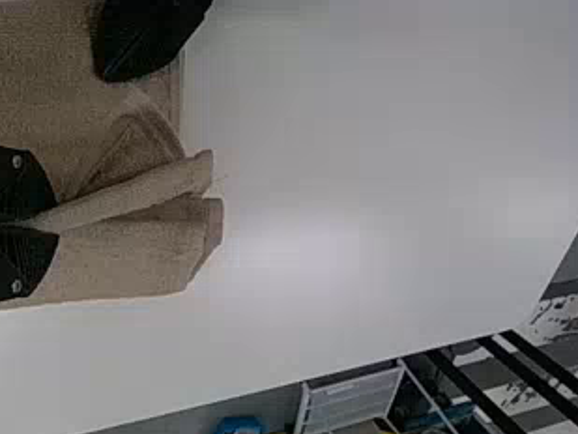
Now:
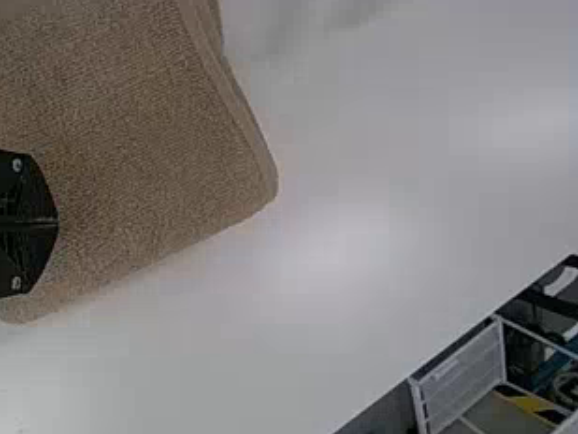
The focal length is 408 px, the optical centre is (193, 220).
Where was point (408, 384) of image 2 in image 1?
[302, 389]
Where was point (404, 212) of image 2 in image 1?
[293, 273]
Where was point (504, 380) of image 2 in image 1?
[384, 416]
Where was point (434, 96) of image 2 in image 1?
[354, 194]
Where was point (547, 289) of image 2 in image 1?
[457, 358]
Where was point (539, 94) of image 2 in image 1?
[450, 222]
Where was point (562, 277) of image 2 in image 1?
[474, 353]
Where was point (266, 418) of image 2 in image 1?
[120, 382]
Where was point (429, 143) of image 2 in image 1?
[335, 228]
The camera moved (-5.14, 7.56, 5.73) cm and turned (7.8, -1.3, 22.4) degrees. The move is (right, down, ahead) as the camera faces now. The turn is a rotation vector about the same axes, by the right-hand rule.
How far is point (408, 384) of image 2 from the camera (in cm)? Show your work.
In image 1: (302, 389)
Lens distortion: small
Without the rotation = (302, 389) rotated by (-7.8, 1.3, -22.4) degrees = (390, 397)
Shift in x = 390 − 408 = -18 px
Pixels from centre = 390 − 193 = 197 px
Depth = (focal length × move right − pixels from centre × move ahead) / shift = (408 × (-5.14) − 197 × 5.73) / (-18) = (-2097.12 − 1128.81) / (-18) = -3225.93 / (-18) = 179.2 cm
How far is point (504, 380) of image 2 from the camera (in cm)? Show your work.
In image 1: (384, 416)
Lens distortion: small
Without the rotation = (384, 416) rotated by (-7.8, 1.3, -22.4) degrees = (485, 391)
Shift in x = 485 − 504 = -19 px
Pixels from centre = 485 − 193 = 292 px
Depth = (focal length × move right − pixels from centre × move ahead) / shift = (408 × (-5.14) − 292 × 5.73) / (-19) = (-2097.12 − 1673.16) / (-19) = -3770.28 / (-19) = 198.4 cm
